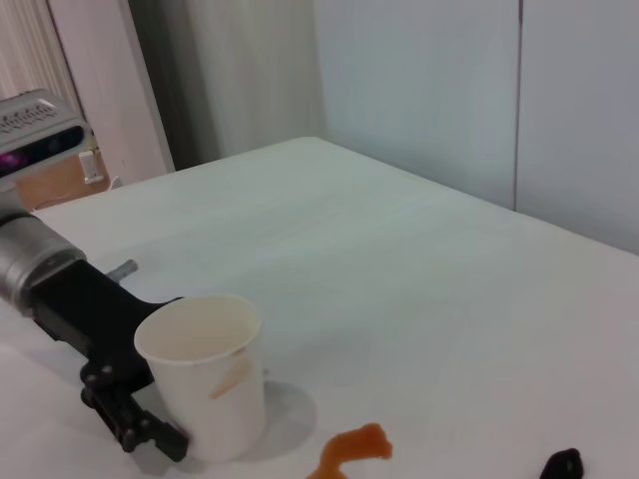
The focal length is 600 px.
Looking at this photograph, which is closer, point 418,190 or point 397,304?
point 397,304

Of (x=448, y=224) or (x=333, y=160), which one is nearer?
(x=448, y=224)

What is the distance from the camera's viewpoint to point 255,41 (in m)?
1.342

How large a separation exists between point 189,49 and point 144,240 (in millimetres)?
1196

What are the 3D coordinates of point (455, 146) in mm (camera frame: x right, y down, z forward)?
(148, -109, 694)

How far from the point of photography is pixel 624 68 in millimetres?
491

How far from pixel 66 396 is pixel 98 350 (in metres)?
0.098

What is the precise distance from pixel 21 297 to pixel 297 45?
898mm

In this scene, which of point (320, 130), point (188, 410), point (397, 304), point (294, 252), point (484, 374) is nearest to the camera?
point (188, 410)

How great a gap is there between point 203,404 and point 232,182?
504mm

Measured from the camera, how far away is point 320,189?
30.02 inches

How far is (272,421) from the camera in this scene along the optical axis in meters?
0.401

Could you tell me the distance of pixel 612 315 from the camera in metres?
0.466

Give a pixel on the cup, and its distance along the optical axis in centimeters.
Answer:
[204, 369], 33.4 centimeters

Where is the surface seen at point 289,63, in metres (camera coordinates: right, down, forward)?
(-0.076, -0.363, 1.238)

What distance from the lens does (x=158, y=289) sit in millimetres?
573

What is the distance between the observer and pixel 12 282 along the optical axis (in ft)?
1.328

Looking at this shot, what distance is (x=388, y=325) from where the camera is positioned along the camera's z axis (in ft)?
1.590
